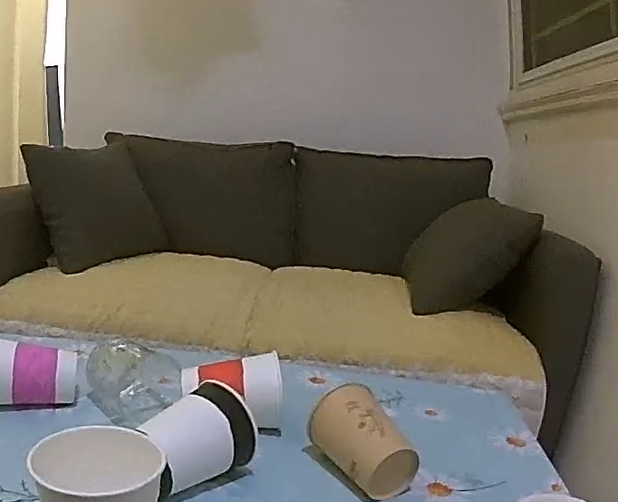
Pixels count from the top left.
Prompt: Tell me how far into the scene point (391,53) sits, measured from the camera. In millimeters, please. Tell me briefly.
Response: From where the picture was taken, point (391,53) is about 1602 millimeters away.

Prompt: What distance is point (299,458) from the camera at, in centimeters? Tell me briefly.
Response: Point (299,458) lies at roughly 46.1 centimeters from the camera.

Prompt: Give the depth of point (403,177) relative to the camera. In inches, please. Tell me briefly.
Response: Seen from the camera, point (403,177) lies at a depth of 57.4 inches.

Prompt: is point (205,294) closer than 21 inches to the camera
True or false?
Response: False

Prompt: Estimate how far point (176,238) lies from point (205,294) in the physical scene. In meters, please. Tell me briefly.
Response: The straight-line distance between point (205,294) and point (176,238) is 0.403 meters.

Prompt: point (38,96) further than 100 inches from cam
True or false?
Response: False

